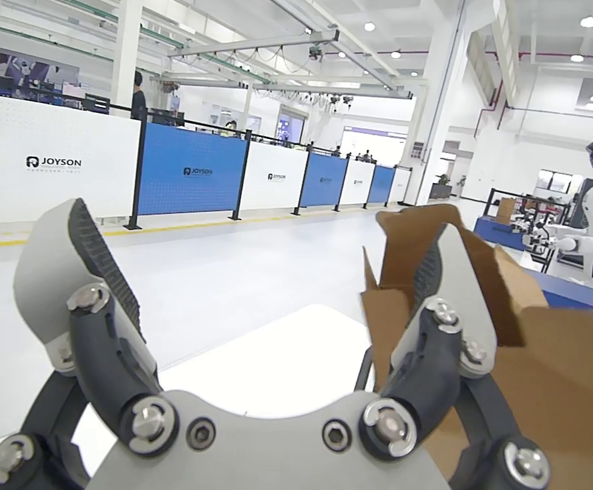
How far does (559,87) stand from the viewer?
6.964 meters

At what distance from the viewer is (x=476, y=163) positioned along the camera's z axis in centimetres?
782.1

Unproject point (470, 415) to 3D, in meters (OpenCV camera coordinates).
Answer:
(0.043, 0.042, 0.085)

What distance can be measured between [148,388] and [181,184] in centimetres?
347.2

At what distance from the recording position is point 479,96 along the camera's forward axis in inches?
294.90

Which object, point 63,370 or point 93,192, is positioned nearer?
point 63,370

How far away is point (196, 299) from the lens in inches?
83.30

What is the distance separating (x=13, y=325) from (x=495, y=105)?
936.7cm

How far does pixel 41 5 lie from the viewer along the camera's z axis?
4120 mm

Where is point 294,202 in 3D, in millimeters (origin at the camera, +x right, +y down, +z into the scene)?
(-25, -655, 4977)

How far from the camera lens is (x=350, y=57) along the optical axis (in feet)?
18.024

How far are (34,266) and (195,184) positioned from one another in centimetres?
355.5

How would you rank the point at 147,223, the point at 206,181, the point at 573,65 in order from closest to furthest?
the point at 147,223 → the point at 206,181 → the point at 573,65

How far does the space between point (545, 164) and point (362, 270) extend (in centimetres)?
640.0

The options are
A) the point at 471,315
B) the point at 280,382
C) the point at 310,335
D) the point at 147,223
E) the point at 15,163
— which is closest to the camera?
the point at 471,315

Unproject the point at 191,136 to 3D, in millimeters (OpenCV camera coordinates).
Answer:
(-1096, -1126, 3169)

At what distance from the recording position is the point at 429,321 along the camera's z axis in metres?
0.088

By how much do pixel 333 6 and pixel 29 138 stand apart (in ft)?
18.335

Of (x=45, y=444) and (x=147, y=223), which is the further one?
(x=147, y=223)

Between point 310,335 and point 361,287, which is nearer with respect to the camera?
point 310,335

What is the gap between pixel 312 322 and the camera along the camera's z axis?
80.4 cm

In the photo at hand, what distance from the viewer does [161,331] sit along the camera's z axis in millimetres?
1720

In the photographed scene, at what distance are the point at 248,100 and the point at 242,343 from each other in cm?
614.8
